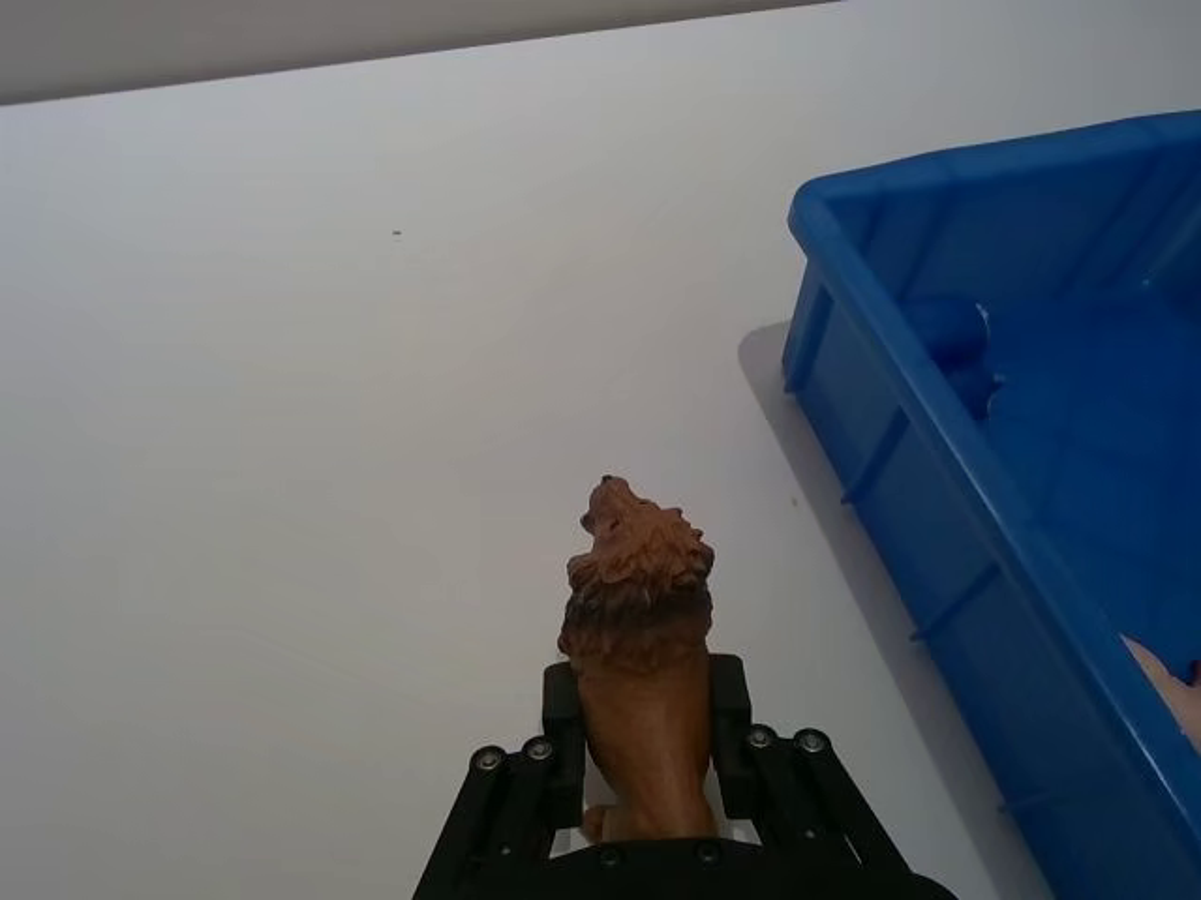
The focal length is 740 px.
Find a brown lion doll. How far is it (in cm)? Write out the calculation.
Pixel: (635, 623)
Endpoints: (571, 659), (708, 657)
Size in pixels = sqrt((708 - 571)^2 + (659 - 657)^2) = 137 px
True size ≈ 2.9 cm
Depth = focal length * true size / size in pixels = 740 * 2.9 / 137 = 15.7 cm
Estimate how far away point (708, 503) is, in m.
0.23
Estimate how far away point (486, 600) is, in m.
0.21
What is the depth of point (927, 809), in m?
0.18
